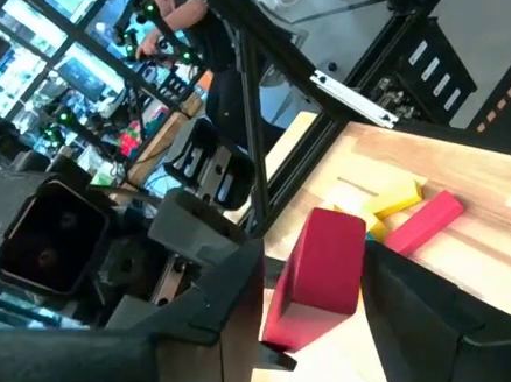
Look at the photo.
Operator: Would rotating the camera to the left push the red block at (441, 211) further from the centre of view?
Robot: yes
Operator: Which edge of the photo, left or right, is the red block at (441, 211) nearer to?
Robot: right
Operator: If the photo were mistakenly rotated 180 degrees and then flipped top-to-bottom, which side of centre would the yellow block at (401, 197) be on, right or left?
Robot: left
